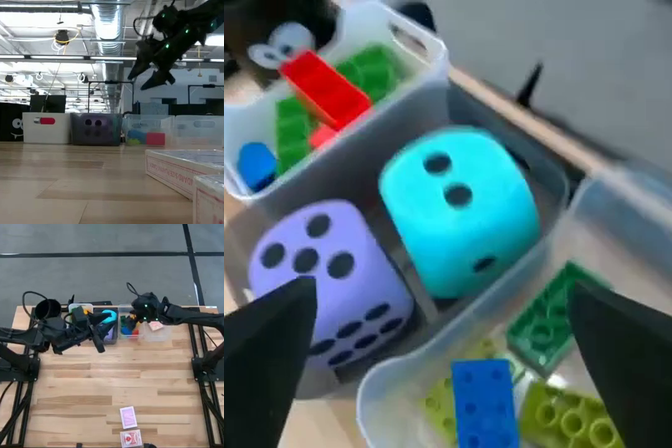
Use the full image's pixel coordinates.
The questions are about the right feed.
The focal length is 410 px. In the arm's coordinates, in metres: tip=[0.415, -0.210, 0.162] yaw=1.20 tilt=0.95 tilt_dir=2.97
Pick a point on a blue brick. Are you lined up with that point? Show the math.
Blue brick: at (480, 392)
Where the gripper would land if it went straight down: (492, 387)
Error right in the picture ≈ -0.006 m
Error up in the picture ≈ -0.001 m
Picture right, in the arm's axes = (cos(yaw), sin(yaw)) = (cos(1.20), sin(1.20)) = (0.362, 0.932)
Picture up, in the arm's axes = (-sin(yaw), cos(yaw)) = (-0.932, 0.362)
Move = error right * picture right + error up * picture up = -0.006 * (0.362, 0.932) + (-0.001) * (-0.932, 0.362) = (-0.001, -0.006) m
Goal = tip + move = (0.415, -0.210) + (-0.001, -0.006) = (0.414, -0.216) m
Distance to move = sqrt((-0.001)^2 + (-0.006)^2) = 0.006 m
Lined up (within 0.02 m)? 0.006 < 0.02, so yes
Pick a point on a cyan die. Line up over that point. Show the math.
Cyan die: at (462, 213)
Where the gripper would land if it went straight down: (492, 387)
Error right in the picture ≈ -0.002 m
Error up in the picture ≈ 0.083 m
Picture right, in the arm's axes = (cos(yaw), sin(yaw)) = (cos(1.20), sin(1.20)) = (0.362, 0.932)
Picture up, in the arm's axes = (-sin(yaw), cos(yaw)) = (-0.932, 0.362)
Move = error right * picture right + error up * picture up = -0.002 * (0.362, 0.932) + 0.083 * (-0.932, 0.362) = (-0.078, 0.028) m
Goal = tip + move = (0.415, -0.210) + (-0.078, 0.028) = (0.337, -0.182) m
Distance to move = sqrt((-0.078)^2 + 0.028^2) = 0.083 m
Lined up before the move (within 0.02 m)? 0.083 >= 0.02, so no
